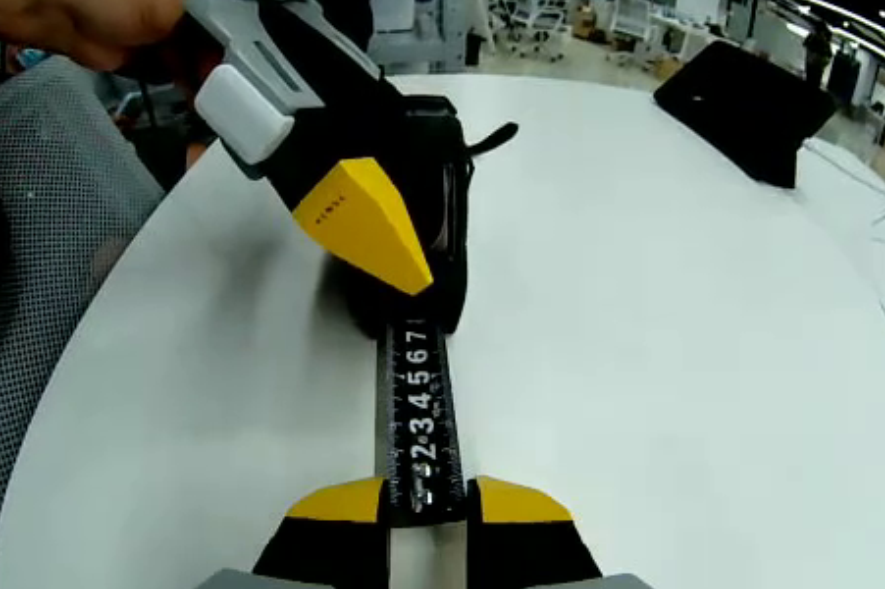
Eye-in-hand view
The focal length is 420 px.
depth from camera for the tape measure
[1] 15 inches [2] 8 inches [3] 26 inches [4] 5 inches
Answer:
4
